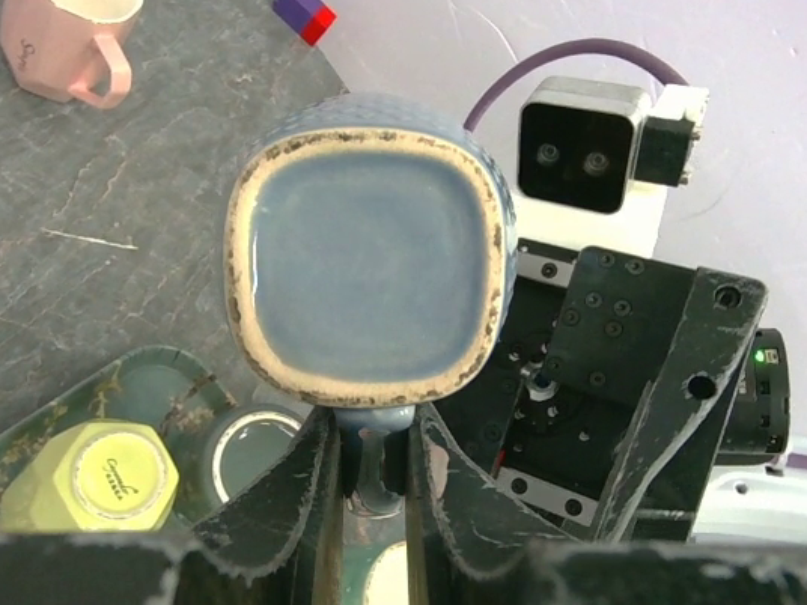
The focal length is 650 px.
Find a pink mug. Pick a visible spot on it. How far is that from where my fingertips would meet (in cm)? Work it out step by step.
Where the fingertips would meet: at (375, 411), depth ≈ 14.9 cm
Pink mug: at (70, 11), depth ≈ 42.4 cm
Forward = object depth − fingertip depth = 42.4 − 14.9 = 27.5 cm
Right of the fingertips ≈ -20.4 cm
Down from the fingertips ≈ -22.8 cm
Distance = √(forward² + right² + down²) = √(27.5² + (-20.4)² + (-22.8)²) = 41.1 cm
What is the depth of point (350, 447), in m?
0.12
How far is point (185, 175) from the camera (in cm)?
56.8
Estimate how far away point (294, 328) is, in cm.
10.0
